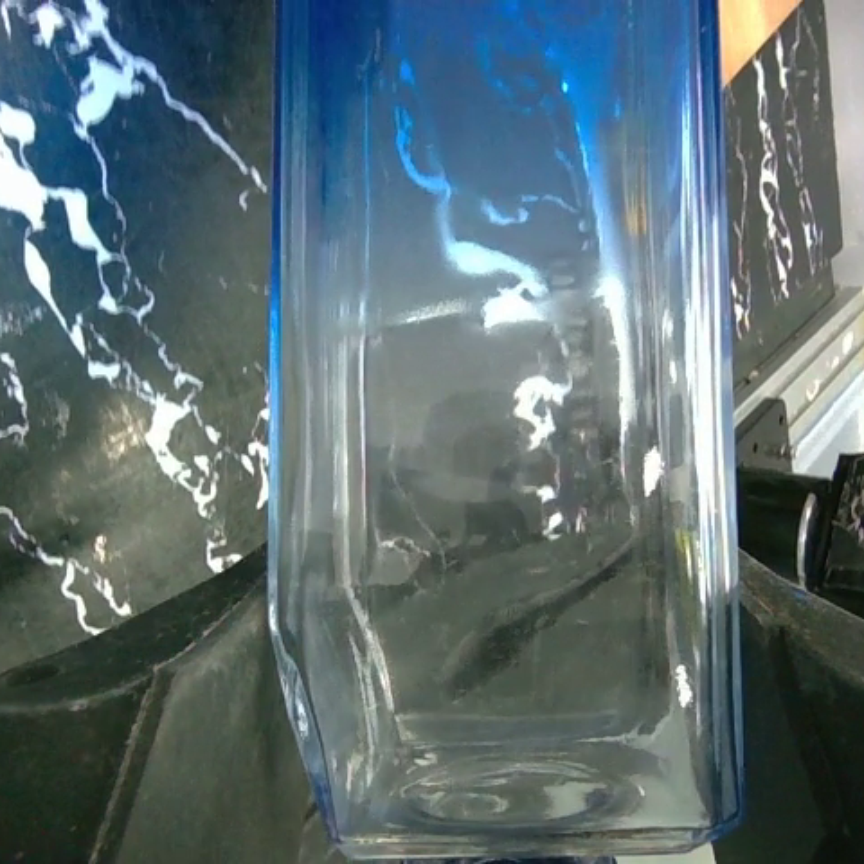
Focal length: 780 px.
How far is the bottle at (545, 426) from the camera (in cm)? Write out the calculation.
Actual size ≈ 5.5 cm
Endpoints: (277, 430), (730, 424)
Apparent size = sqrt((730 - 277)^2 + (430 - 424)^2) = 453 px
Depth = focal length * actual size / apparent size = 780 * 5.5 / 453 = 9.5 cm
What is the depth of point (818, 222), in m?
0.548
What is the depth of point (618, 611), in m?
0.093
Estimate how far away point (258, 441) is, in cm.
23.3
